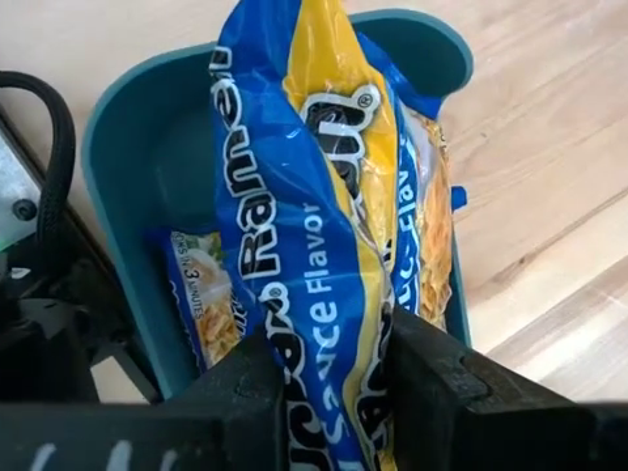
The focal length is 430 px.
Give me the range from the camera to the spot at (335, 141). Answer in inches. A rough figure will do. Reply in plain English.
About 3 inches.
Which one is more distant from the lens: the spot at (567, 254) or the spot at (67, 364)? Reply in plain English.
The spot at (567, 254) lies farther out.
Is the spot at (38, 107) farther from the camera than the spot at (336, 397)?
yes
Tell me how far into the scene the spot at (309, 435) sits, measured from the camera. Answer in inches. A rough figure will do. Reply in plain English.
I'd say 3 inches.
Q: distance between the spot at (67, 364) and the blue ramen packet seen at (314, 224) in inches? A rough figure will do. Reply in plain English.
Approximately 2 inches.
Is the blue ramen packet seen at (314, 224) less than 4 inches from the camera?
yes
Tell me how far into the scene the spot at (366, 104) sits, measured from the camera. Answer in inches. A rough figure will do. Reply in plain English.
The camera is 3 inches from the spot at (366, 104).
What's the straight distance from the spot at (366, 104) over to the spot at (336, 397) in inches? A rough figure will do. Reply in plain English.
Best guess: 2 inches.
